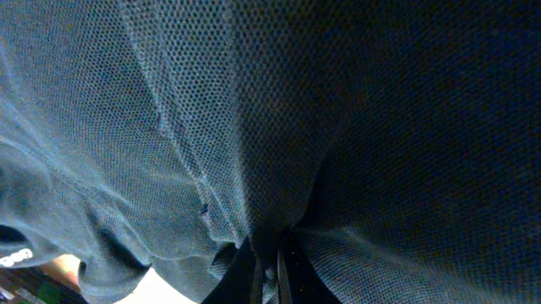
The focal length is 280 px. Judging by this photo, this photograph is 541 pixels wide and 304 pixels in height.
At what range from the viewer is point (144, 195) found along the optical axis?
0.352ft

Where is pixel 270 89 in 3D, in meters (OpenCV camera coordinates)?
(0.000, -0.014, 0.062)

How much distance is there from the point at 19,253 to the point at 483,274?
25.2cm

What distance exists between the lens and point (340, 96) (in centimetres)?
6.5

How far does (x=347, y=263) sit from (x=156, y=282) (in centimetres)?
15.5

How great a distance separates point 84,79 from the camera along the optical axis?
0.289 feet

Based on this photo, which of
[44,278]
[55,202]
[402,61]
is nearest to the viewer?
[402,61]

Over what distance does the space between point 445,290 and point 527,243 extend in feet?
0.085

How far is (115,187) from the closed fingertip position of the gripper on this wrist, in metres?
0.065

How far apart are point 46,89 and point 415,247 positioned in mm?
133

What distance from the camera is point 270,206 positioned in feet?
0.262

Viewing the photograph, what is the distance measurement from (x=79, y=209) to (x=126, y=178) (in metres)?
0.046

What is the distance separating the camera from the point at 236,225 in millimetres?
89

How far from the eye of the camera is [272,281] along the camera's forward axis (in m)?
0.092

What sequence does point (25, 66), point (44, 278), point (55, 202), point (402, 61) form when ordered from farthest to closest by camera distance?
point (44, 278) > point (55, 202) > point (25, 66) > point (402, 61)

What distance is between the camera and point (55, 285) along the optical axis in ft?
0.968

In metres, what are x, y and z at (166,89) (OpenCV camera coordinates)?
(-0.027, -0.017, 0.074)

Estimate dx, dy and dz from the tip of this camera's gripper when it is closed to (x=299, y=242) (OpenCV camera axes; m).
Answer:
(0.011, -0.004, -0.003)

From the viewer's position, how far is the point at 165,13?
60 millimetres

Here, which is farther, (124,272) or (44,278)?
(44,278)

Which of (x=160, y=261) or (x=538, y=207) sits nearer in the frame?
(x=538, y=207)

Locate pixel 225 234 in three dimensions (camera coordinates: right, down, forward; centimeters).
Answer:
(-1.5, 3.0, 9.9)

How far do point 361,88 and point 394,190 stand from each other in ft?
0.095

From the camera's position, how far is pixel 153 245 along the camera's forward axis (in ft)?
0.396

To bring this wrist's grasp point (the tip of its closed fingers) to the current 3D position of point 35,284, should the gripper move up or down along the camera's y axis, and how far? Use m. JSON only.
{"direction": "down", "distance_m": 0.112}

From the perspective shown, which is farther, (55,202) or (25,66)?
(55,202)

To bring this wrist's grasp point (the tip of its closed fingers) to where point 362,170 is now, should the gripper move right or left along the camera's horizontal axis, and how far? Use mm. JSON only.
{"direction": "right", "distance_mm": 26}
